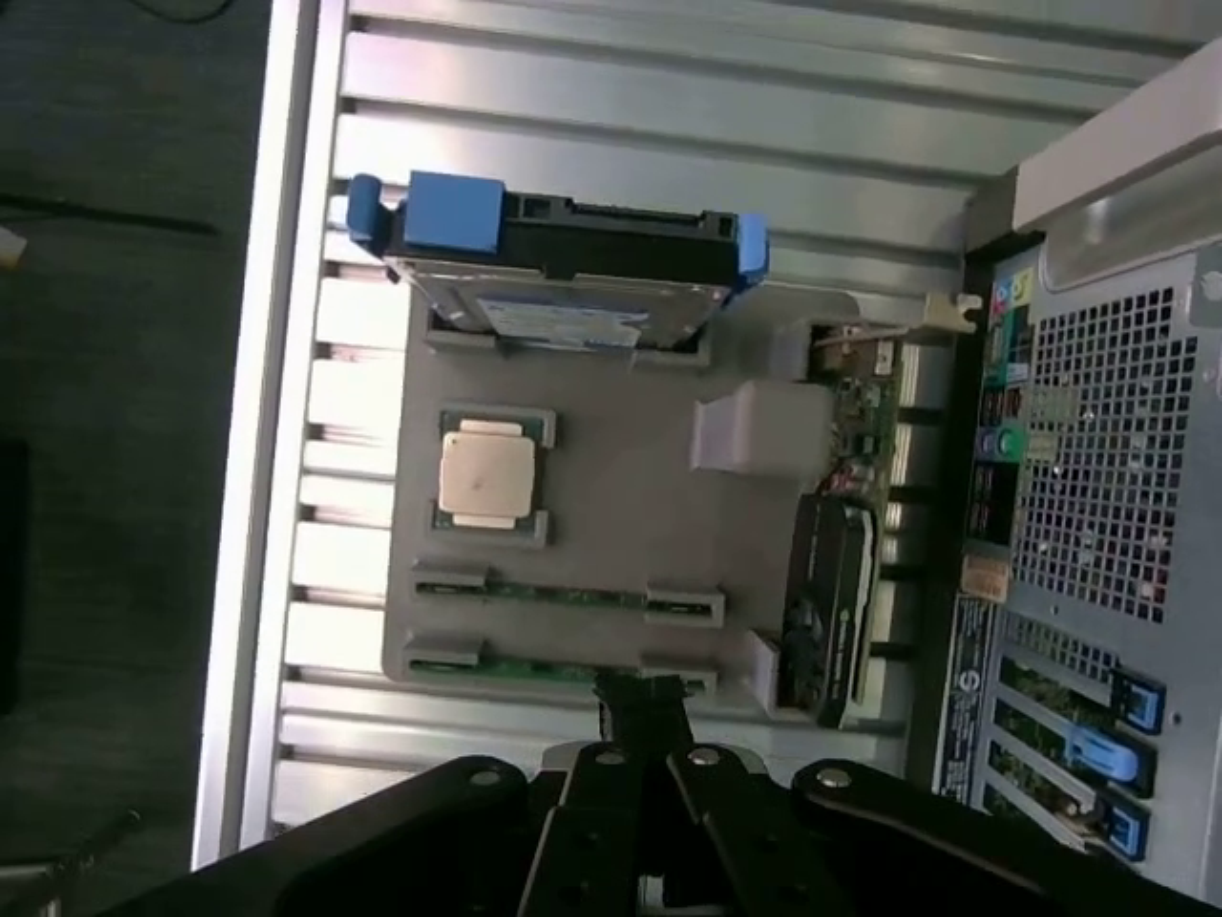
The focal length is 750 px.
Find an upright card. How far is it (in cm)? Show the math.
Pixel: (835, 574)
Edges: (813, 717), (841, 497)
Span in pixels = sqrt((841 - 813)^2 + (717 - 497)^2) = 222 px
Physical span ≈ 9.1 cm
Depth = focal length * physical span / span in pixels = 750 * 9.1 / 222 = 30.7 cm
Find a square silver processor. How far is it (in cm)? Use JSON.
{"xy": [482, 474], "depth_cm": 34.9}
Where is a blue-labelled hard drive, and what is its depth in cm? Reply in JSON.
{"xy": [564, 279], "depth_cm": 21.5}
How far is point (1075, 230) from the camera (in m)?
0.30
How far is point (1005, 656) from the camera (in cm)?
33.7
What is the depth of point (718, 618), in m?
0.35
